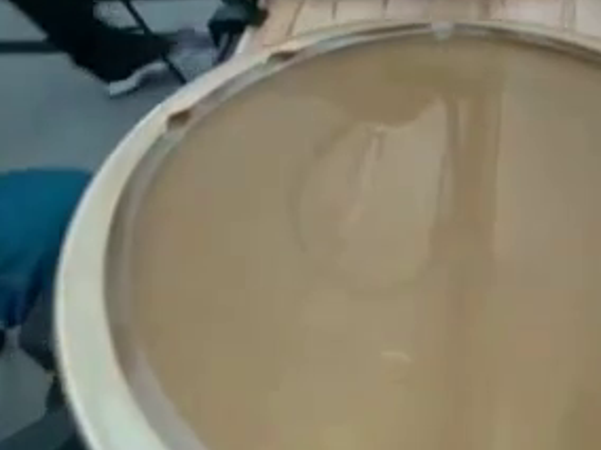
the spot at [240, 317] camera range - 3.1 inches
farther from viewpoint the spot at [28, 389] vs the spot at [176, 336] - The spot at [28, 389]
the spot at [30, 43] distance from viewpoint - 86.9 inches
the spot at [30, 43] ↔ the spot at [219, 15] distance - 67.4 inches
